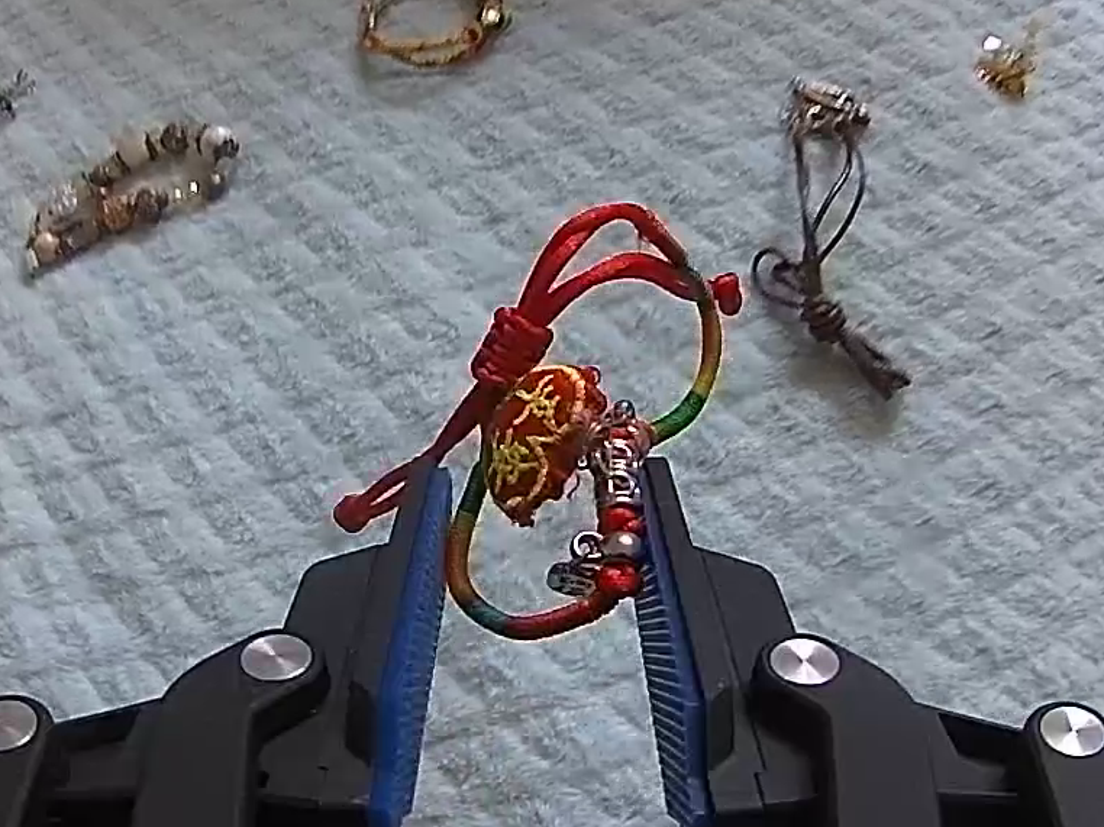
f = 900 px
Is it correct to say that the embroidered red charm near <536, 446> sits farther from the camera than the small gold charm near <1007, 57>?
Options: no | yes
no
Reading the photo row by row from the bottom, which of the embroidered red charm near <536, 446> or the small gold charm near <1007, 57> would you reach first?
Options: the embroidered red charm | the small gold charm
the embroidered red charm
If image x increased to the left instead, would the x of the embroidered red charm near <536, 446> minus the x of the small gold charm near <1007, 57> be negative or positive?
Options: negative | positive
positive
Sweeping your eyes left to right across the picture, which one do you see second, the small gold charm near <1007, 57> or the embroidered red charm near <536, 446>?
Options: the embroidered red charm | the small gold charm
the small gold charm
